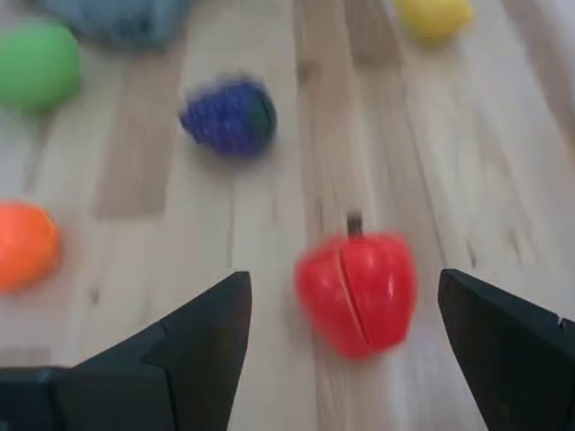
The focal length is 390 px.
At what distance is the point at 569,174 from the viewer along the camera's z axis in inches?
9.29

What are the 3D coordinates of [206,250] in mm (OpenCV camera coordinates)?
(-47, 21, 233)

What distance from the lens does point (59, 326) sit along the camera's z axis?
0.719 feet

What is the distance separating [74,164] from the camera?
0.272m

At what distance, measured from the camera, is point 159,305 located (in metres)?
0.220

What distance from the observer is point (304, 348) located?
0.202 metres

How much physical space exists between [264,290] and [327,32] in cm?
21.9

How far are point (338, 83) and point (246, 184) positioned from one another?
0.355ft

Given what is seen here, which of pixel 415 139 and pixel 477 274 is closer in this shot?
pixel 477 274

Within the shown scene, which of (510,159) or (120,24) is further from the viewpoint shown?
(120,24)

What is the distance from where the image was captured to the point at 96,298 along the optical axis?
0.738ft

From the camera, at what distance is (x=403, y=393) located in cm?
18.7

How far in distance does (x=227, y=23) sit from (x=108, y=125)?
13.2cm

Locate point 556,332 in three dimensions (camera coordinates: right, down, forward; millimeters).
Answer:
(47, 20, 65)

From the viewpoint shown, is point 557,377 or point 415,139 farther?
point 415,139

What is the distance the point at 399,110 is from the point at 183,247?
173mm

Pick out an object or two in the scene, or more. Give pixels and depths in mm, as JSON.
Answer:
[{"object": "red tomato-like fruit", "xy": [356, 291], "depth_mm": 163}]

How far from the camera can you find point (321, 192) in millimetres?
245
